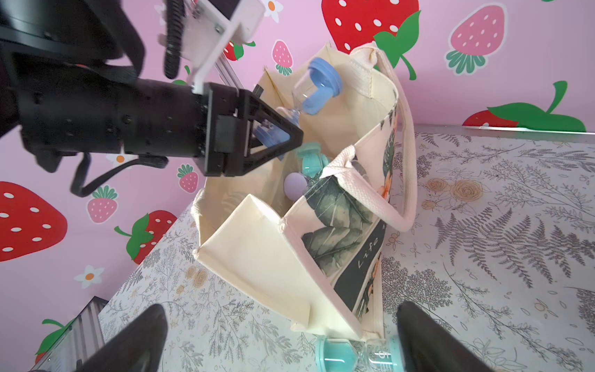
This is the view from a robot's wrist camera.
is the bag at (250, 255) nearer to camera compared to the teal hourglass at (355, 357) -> yes
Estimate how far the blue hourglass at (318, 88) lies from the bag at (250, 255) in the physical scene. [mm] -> 180 mm
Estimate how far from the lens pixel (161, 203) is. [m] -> 0.710 m
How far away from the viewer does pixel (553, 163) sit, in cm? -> 36.3 cm
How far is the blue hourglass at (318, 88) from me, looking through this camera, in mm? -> 261 mm
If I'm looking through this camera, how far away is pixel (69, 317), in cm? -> 58.9 cm
